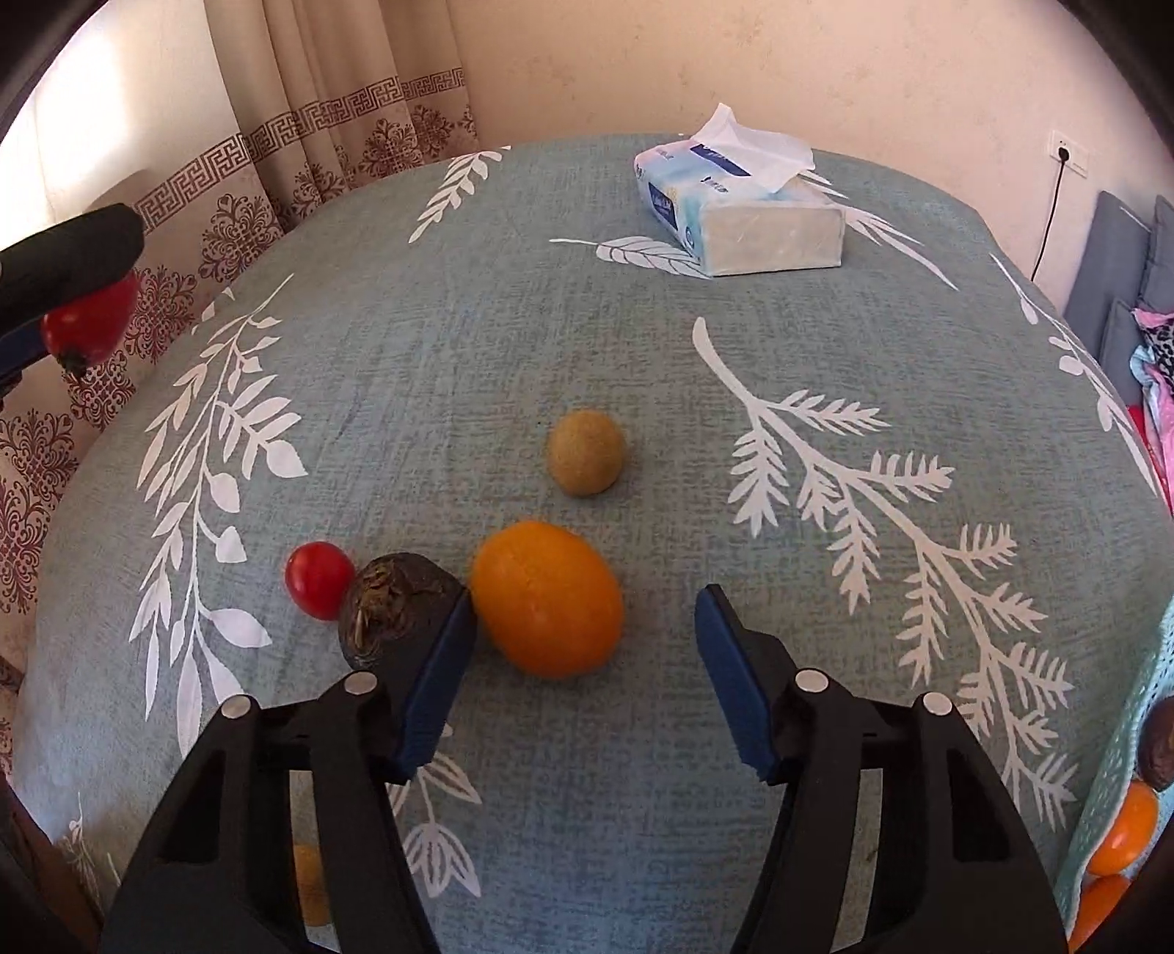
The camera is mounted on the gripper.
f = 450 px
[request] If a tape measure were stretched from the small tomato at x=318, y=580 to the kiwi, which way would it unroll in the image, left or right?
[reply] right
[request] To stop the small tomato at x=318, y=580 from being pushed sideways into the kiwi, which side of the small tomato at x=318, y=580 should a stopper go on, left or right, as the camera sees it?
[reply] right
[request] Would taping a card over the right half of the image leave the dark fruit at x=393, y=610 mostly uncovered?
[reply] yes
